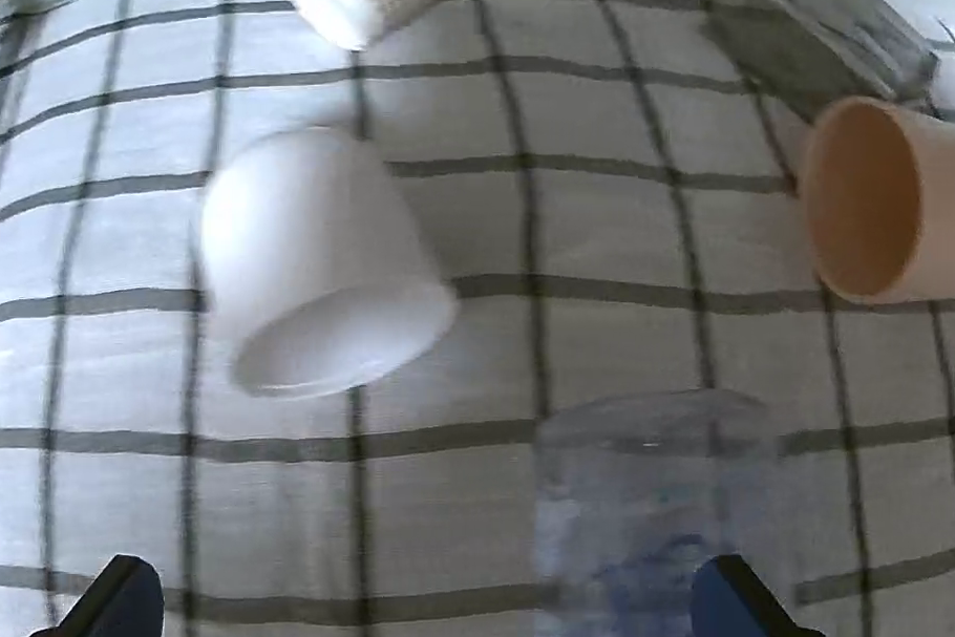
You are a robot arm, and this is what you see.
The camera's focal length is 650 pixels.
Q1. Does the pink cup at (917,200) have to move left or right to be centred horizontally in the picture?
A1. left

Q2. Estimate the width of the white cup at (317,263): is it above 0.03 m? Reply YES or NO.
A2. YES

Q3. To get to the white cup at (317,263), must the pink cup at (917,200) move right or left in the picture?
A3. left

